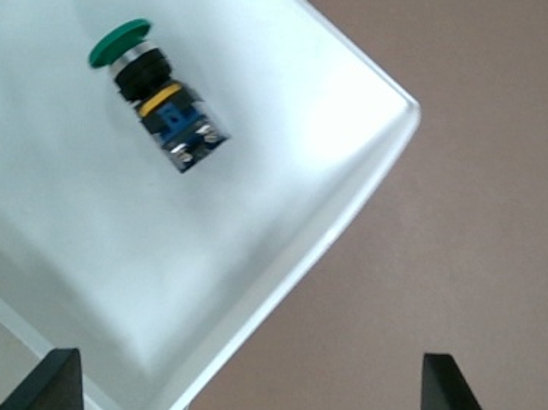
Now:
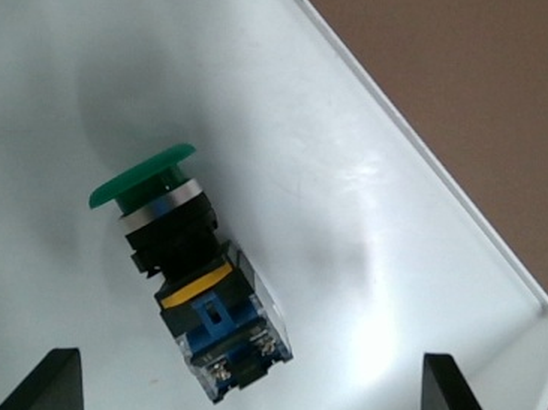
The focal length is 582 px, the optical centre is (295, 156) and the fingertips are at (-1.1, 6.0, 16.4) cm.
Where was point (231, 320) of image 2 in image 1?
[184, 120]
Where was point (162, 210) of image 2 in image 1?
[131, 58]
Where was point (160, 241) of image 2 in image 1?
[133, 77]
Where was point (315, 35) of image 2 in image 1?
out of view
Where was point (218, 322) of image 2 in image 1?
[176, 122]
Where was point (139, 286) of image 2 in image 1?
[132, 123]
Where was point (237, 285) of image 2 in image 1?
[184, 97]
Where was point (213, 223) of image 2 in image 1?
[167, 67]
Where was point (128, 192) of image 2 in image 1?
[108, 48]
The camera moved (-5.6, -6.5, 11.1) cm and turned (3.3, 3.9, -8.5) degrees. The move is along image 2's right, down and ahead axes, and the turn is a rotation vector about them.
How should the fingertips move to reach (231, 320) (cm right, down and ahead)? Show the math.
Match in image 1: (184, 120)
Lens distortion: small
Without the rotation = (184, 120) rotated by (-3.3, -3.9, 8.5) degrees = (147, 134)
Disparity in y = 134 - 320 = -186 px
Pixels from centre = 134 - 156 = -22 px
Depth = (focal length * move down - pixels from centre * move ahead) / disparity = (582 * (-6.5) - (-22) * 11.1) / (-186) = (-3783 - (-244.2)) / (-186) = -3538.8 / (-186) = 19.0 cm
Right of the camera = (x - centre x) * depth / focal length = (231 - 295) * 19.0 / 582 = -2.1 cm
Down from the camera = (y - centre y) * depth / focal length = (320 - 156) * 19.0 / 582 = 5.4 cm
From the fingertips = (right, down, depth) - fingertips = (-2.1, 5.4, 19.0) - (-1.1, 6.0, 16.4) = (-1.0, -0.6, 2.6) cm
Between the fingers? no
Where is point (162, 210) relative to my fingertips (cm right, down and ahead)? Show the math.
Match in image 1: (131, 58)
Lens distortion: small
Without the rotation = (131, 58) rotated by (-3.3, -3.9, 8.5) degrees = (103, 64)
Disparity in y = 64 - 210 = -146 px
Pixels from centre = 64 - 156 = -92 px
Depth = (focal length * move down - pixels from centre * move ahead) / disparity = (582 * (-6.5) - (-92) * 11.1) / (-146) = (-3783 - (-1021.2)) / (-146) = -2761.8 / (-146) = 18.9 cm
Right of the camera = (x - centre x) * depth / focal length = (162 - 295) * 18.9 / 582 = -4.3 cm
Down from the camera = (y - centre y) * depth / focal length = (210 - 156) * 18.9 / 582 = 1.8 cm
From the fingertips = (right, down, depth) - fingertips = (-4.3, 1.8, 18.9) - (-1.1, 6.0, 16.4) = (-3.2, -4.2, 2.5) cm
Between the fingers? no
